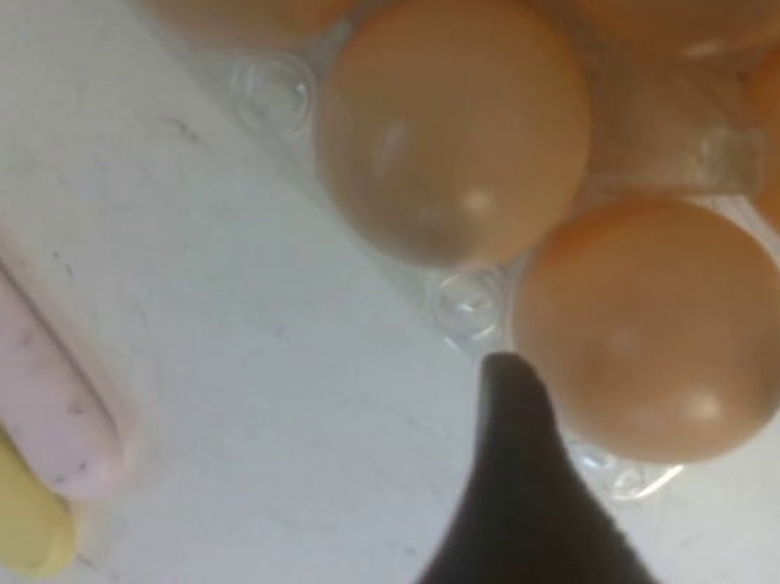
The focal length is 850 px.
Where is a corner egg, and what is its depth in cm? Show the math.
Pixel: (657, 330)
Edge pixels: (582, 213), (740, 443)
Size in pixels = √((740 − 582)² + (443 − 213)²) = 279 px
Actual size ≈ 4.4 cm
Distance from the camera = focal length × actual size ÷ size in pixels = 850 × 4.4 ÷ 279 = 13.4 cm
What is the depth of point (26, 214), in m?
0.19
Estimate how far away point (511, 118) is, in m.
0.13
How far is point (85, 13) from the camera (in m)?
0.18
